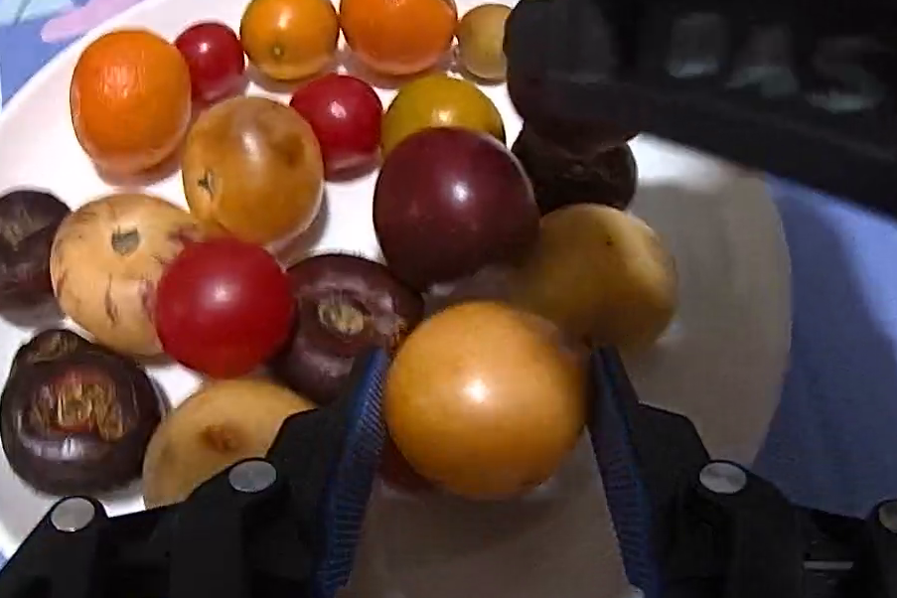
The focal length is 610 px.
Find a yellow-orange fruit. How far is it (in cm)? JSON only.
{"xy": [486, 393], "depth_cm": 10.0}
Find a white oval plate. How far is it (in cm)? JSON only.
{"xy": [714, 244], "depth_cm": 16.7}
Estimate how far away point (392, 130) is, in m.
0.170
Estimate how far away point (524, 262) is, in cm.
14.4
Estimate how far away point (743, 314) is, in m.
0.145
